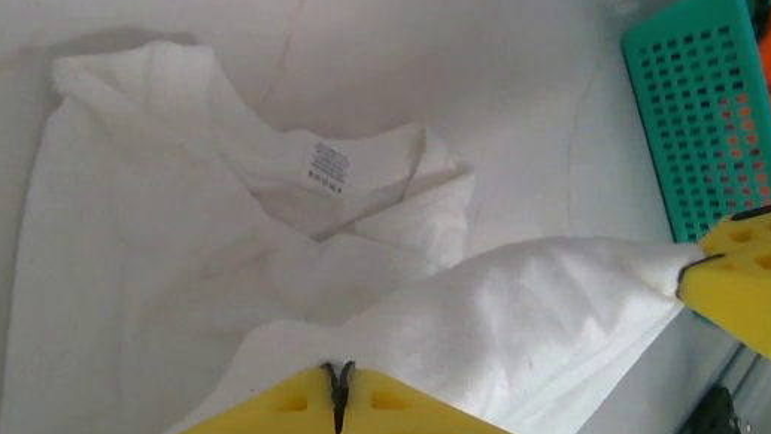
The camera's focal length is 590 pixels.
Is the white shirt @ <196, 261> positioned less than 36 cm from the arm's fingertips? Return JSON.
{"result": true}
